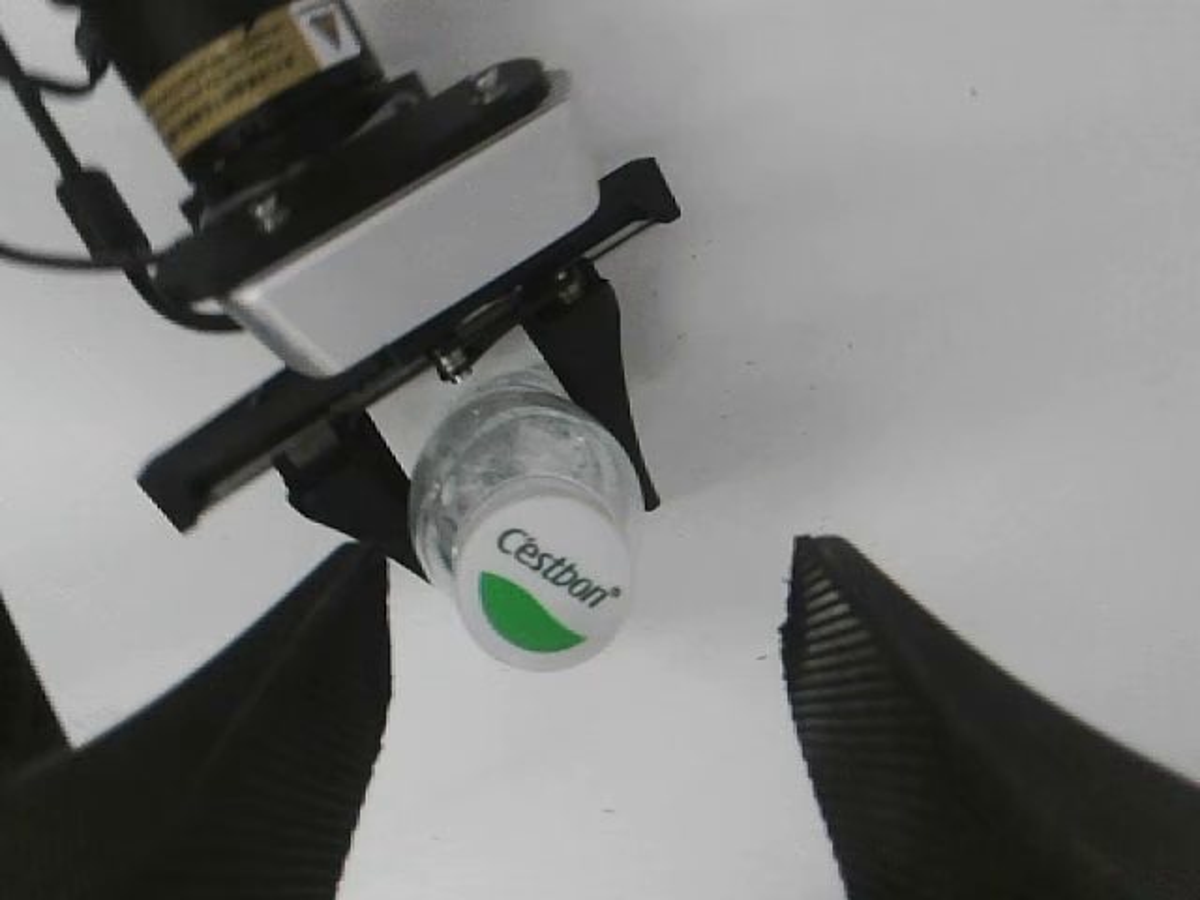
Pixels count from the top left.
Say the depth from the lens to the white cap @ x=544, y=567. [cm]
15.5 cm

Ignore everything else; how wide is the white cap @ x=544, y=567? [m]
0.030 m

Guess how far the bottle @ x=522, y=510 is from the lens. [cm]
15.4 cm

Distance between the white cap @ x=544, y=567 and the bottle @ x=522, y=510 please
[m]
0.010 m

